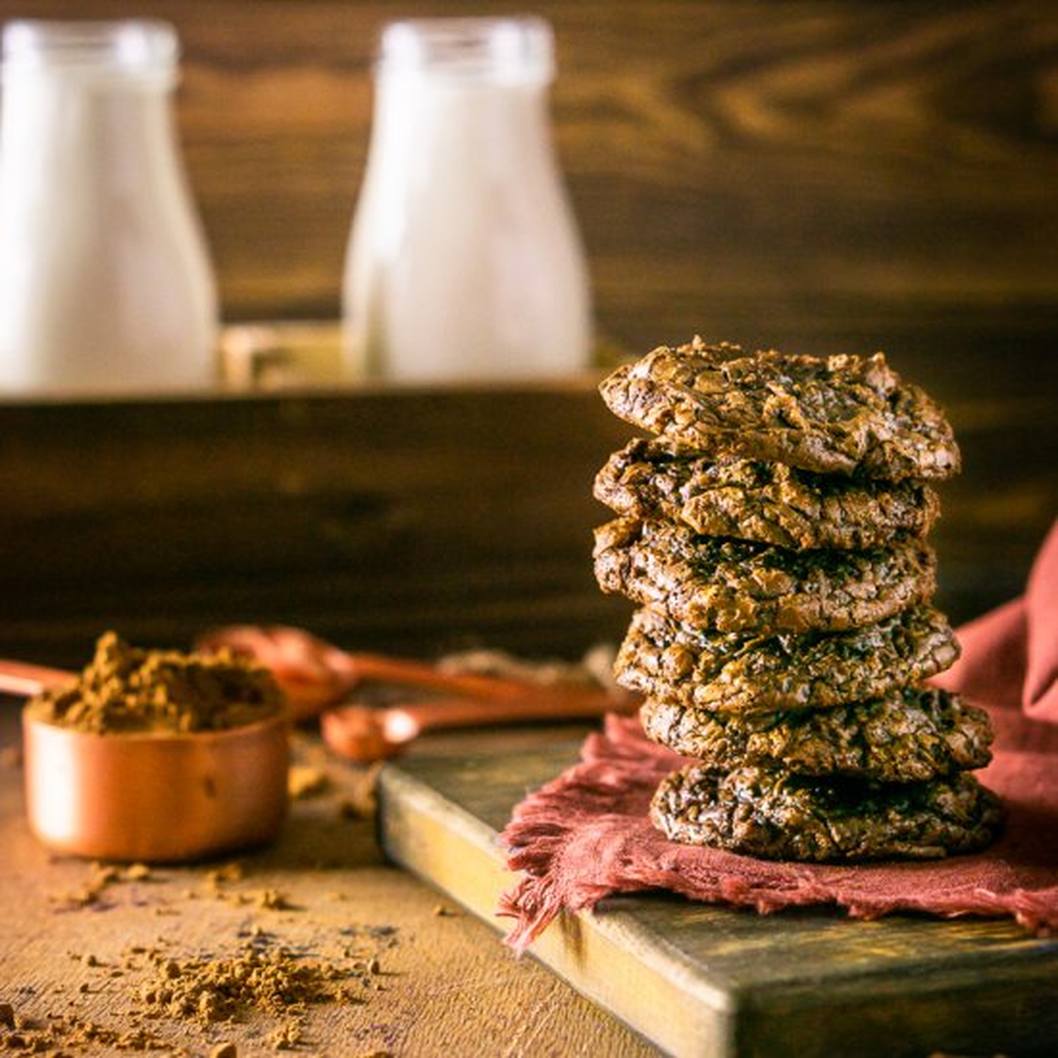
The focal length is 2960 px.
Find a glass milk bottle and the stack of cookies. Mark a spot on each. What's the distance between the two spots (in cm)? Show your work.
Glass milk bottle: pixel (464, 214), depth ≈ 94.5 cm
Stack of cookies: pixel (791, 604), depth ≈ 64.7 cm
Difference in the image plane ≈ 14.1 cm
Depth difference = 94.5 - 64.7 = 29.8 cm
Distance = sqrt(difference in the image plane^2 + depth difference^2) = sqrt(14.1^2 + 29.8^2) = 33.0 cm
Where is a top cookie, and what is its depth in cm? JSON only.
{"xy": [785, 412], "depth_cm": 64.8}
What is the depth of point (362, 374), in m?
0.980
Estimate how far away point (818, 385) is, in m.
0.661
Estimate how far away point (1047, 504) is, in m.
1.211
